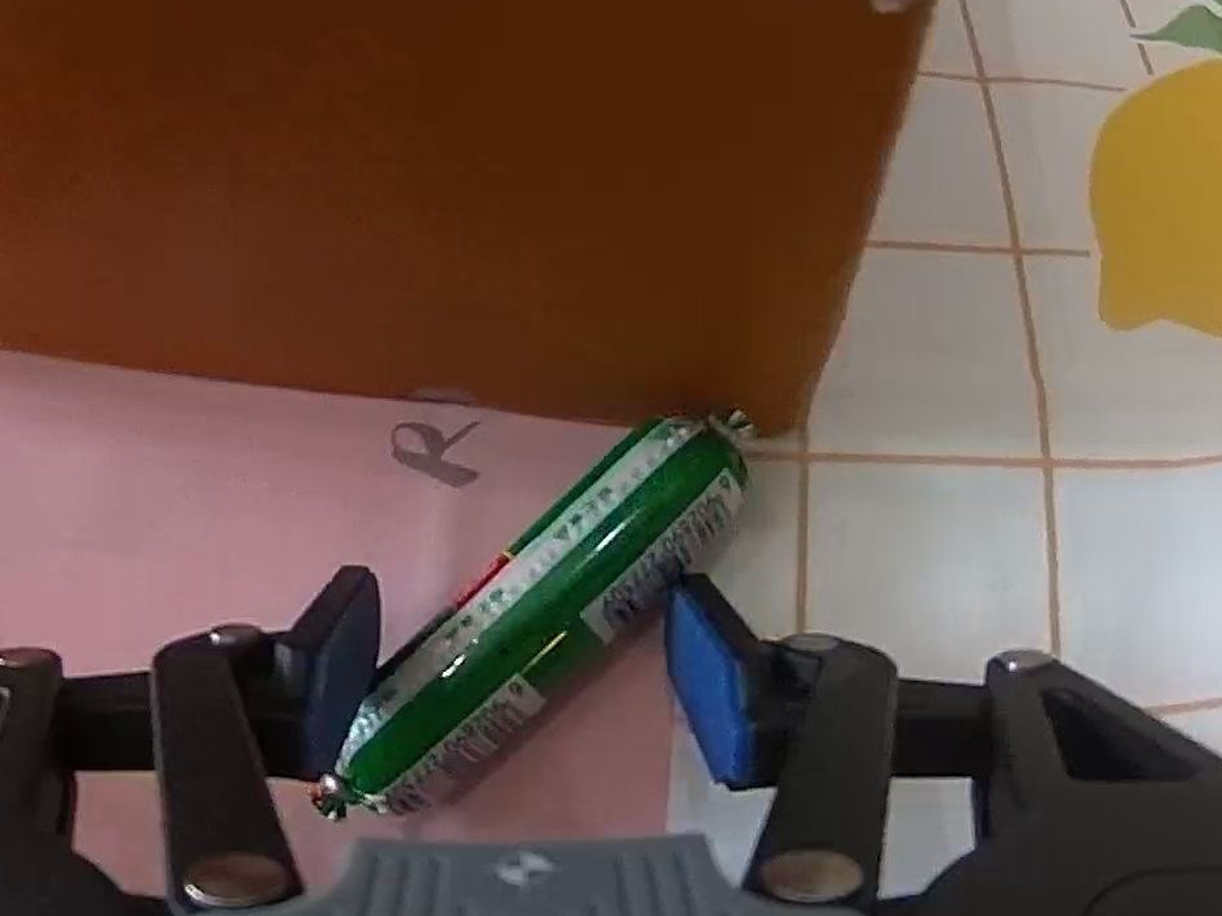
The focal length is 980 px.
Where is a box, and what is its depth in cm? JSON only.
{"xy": [281, 165], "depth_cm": 11.1}
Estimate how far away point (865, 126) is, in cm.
8.8
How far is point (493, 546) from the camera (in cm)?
16.1
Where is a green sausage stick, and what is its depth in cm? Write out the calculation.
Pixel: (556, 609)
Opposite edges: (487, 578), (581, 673)
Size in pixels = √((581 - 487)² + (673 - 578)²) = 134 px
Physical size ≈ 1.9 cm
Distance = focal length × physical size / size in pixels = 980 × 1.9 / 134 = 13.9 cm
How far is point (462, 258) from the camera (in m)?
0.125
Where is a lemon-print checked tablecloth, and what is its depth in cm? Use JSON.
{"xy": [1196, 217], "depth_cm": 17.2}
